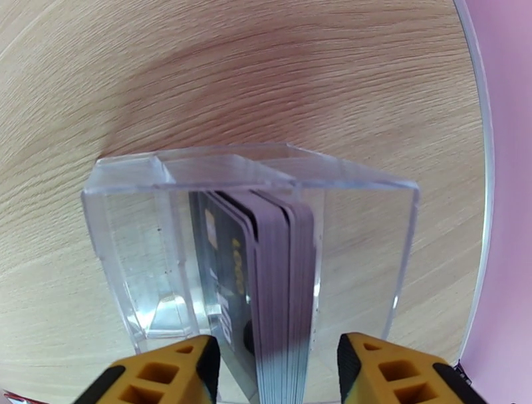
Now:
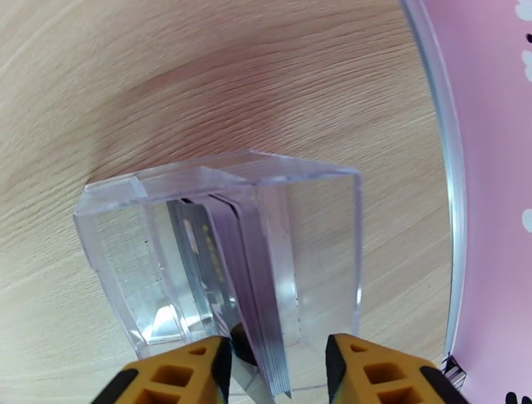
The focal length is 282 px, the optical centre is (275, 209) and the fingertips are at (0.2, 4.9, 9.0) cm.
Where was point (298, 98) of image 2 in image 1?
[363, 89]
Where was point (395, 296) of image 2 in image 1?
[426, 299]
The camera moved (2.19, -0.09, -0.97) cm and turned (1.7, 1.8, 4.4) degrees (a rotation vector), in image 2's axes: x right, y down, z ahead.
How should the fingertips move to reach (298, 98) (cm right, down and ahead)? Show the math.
In image 1: (363, 89)
Lens distortion: too large to triangulate
Estimated depth ≈ 13.3 cm
Right of the camera ≈ 1.2 cm
Down from the camera ≈ -5.6 cm
Offset = (right, down, depth) − fingertips = (1.2, -5.6, 13.3) − (0.2, 4.9, 9.0) = (1.0, -10.5, 4.3) cm
Between the fingers? no
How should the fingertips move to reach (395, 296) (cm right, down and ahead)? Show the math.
In image 1: (426, 299)
Lens distortion: too large to triangulate
Estimated depth ≈ 18.8 cm
Right of the camera ≈ 8.9 cm
Down from the camera ≈ 6.5 cm
Offset = (right, down, depth) − fingertips = (8.9, 6.5, 18.8) − (0.2, 4.9, 9.0) = (8.7, 1.6, 9.8) cm
Between the fingers? no
